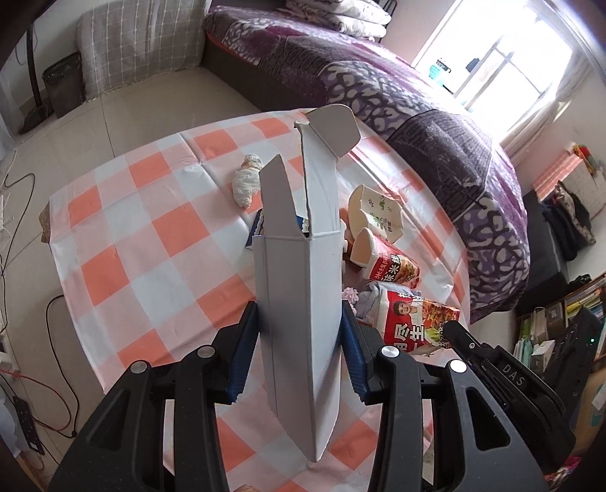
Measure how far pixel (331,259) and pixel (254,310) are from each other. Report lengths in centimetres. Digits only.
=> 4.5
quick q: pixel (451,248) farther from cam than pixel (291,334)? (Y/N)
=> Y
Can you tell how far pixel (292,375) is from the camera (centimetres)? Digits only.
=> 9.8
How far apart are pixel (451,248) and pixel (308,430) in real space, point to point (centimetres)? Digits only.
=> 44.4
